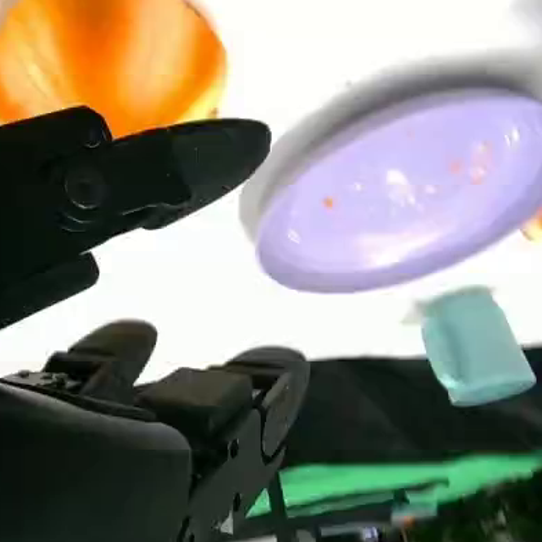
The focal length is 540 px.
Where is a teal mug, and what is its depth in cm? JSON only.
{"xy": [480, 364], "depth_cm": 50.0}
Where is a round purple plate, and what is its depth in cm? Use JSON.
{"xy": [428, 179], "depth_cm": 35.3}
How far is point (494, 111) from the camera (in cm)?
29.3
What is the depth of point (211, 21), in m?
0.22
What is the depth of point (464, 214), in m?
0.39
